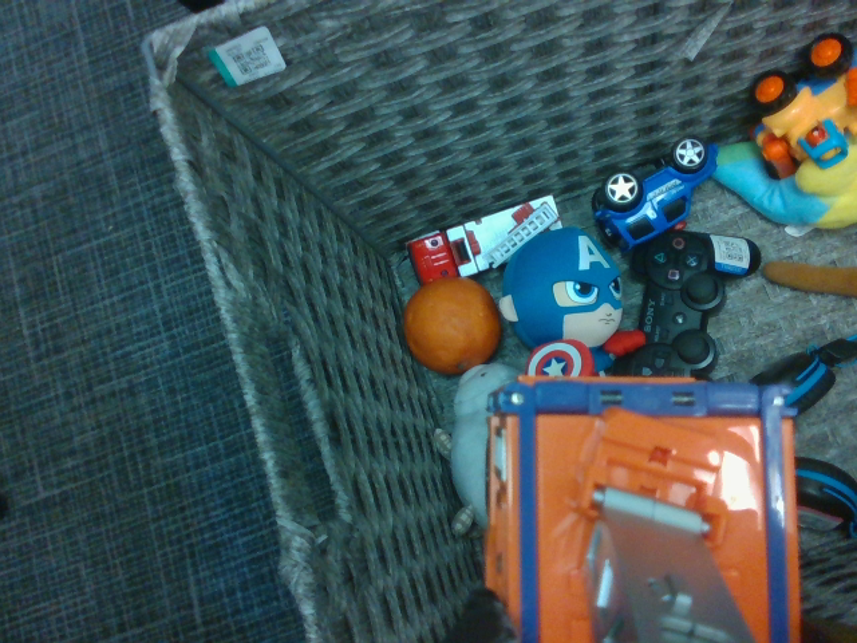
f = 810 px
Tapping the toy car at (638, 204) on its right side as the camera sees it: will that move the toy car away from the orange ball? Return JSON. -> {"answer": "no"}
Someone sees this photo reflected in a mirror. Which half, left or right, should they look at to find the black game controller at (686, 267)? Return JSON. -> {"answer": "left"}
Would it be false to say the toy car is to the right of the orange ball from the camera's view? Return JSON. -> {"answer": "no"}
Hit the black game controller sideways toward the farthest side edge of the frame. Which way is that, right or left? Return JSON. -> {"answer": "left"}
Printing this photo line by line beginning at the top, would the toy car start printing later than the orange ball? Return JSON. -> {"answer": "no"}
